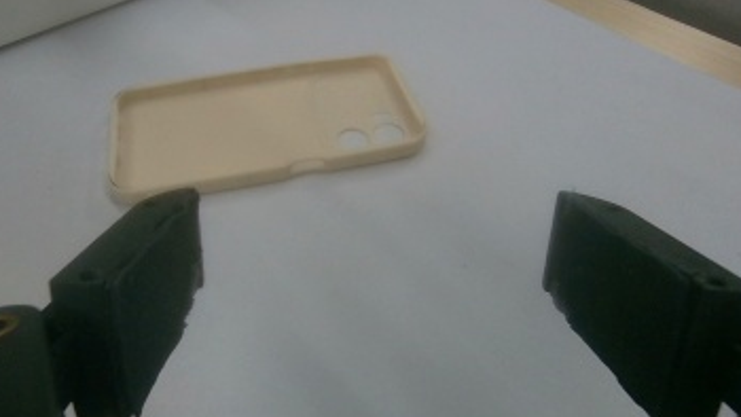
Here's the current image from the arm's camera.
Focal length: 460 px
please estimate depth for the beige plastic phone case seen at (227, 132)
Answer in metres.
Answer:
0.258 metres.
